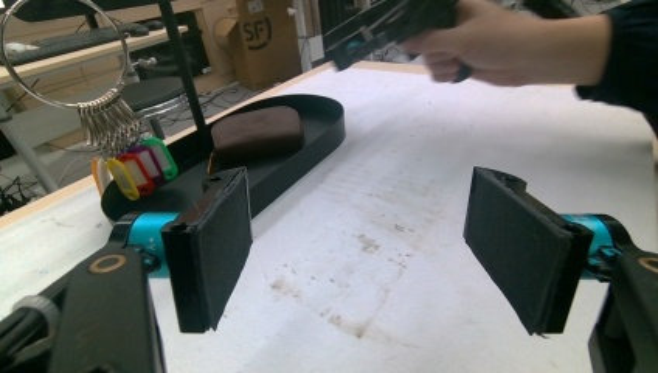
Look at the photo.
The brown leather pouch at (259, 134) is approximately ten centimetres in width.
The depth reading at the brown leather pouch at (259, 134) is thirty-nine centimetres.
